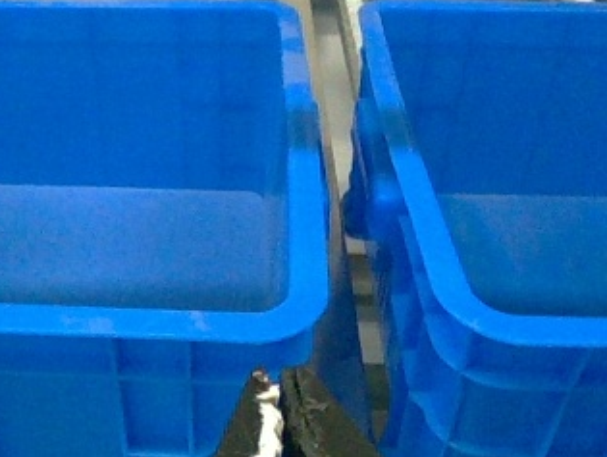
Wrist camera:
The point at (579,290) has a depth from the camera of 56.3 cm.
The distance between the lens and the point at (444,276) is 31.2 cm.
Checking the point at (41,326) against the point at (401,54), the farther from the camera turns out to be the point at (401,54).
In the real scene, the point at (579,290) and the point at (135,274) are separated by 30.5 cm, point to point.
